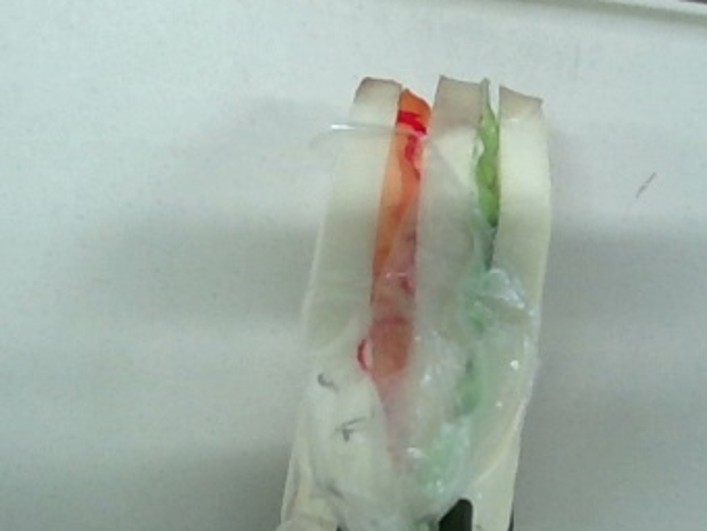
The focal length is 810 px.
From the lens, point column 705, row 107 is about 24.2 centimetres away.
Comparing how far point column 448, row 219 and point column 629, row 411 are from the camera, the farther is point column 629, row 411.
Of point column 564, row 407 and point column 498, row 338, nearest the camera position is point column 498, row 338.
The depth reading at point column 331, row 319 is 15.5 centimetres.
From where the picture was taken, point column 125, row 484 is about 25.8 centimetres away.
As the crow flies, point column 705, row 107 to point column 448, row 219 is 13.3 centimetres.
